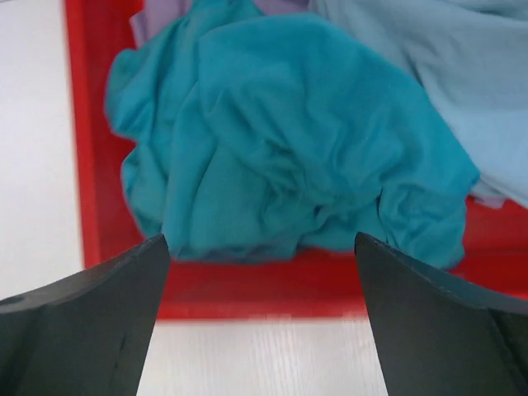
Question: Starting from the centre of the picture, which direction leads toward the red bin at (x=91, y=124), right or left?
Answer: left

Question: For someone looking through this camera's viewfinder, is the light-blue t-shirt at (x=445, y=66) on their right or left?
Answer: right

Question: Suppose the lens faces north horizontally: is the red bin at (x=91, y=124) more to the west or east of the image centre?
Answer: west

